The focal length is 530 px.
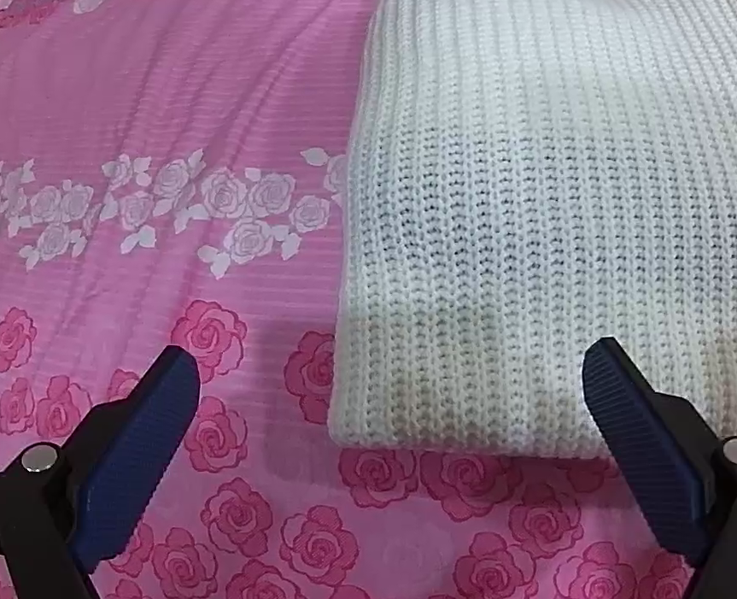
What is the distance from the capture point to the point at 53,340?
0.805ft

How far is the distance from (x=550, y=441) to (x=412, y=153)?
0.118 metres

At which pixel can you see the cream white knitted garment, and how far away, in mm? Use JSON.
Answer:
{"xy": [603, 233], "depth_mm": 178}

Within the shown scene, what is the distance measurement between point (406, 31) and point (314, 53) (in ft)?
0.327

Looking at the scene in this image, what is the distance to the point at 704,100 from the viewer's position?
179mm

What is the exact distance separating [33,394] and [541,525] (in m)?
0.248

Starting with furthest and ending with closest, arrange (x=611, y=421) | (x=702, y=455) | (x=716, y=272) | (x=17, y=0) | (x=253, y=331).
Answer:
1. (x=17, y=0)
2. (x=253, y=331)
3. (x=716, y=272)
4. (x=611, y=421)
5. (x=702, y=455)

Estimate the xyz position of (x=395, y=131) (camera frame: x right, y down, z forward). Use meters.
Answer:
(0.011, -0.067, 0.201)

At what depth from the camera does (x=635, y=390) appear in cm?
9.4

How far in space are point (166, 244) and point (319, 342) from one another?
0.331 feet

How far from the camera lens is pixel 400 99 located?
0.677ft

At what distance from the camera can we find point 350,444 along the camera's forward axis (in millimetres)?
190

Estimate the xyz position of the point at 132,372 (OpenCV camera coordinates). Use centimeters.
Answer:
(-11.3, 3.9, 23.4)

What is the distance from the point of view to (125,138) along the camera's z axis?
0.973ft

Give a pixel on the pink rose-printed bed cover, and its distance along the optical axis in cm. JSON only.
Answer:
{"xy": [116, 122], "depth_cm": 30.5}

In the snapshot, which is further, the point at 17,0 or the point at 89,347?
the point at 17,0

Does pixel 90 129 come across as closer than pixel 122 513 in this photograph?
No

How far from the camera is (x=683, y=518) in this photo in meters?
0.068

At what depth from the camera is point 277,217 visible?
0.257 meters
